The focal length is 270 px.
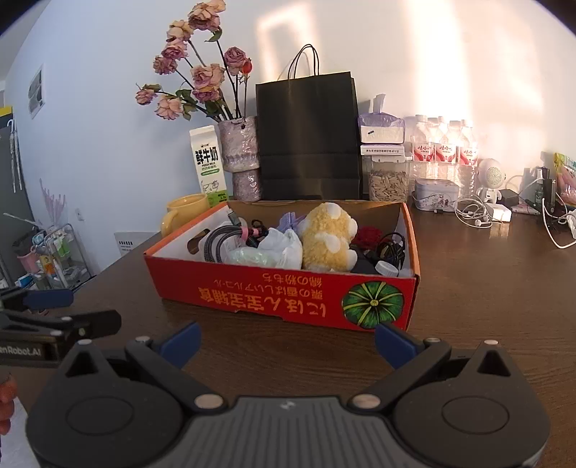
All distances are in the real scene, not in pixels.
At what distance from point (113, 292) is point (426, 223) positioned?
0.614 m

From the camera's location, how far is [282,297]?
0.892ft

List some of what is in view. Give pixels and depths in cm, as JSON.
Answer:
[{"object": "white plastic bag", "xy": [281, 246], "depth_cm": 32.2}, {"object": "yellow plush toy", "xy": [329, 235], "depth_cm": 28.5}, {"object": "red cardboard box", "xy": [288, 295], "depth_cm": 26.9}]

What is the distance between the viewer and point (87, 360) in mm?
65

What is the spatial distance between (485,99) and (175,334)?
2.716 ft

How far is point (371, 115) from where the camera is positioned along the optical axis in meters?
0.509

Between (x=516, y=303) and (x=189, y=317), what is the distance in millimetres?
426

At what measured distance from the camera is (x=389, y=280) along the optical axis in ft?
0.733

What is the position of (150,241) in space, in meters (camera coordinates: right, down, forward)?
(-0.332, -0.045, 0.580)

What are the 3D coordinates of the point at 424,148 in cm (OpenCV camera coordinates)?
(34.5, -28.3, 57.7)

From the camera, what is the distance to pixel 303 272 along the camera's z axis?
0.247 meters

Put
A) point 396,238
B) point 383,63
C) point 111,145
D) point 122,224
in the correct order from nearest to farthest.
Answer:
point 396,238 < point 383,63 < point 111,145 < point 122,224

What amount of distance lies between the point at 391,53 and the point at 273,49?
336 mm

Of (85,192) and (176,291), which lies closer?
(176,291)

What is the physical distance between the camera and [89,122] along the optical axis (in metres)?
0.936

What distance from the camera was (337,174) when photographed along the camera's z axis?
2.049 ft

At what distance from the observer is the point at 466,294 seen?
290mm

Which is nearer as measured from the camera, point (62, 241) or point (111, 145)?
point (111, 145)
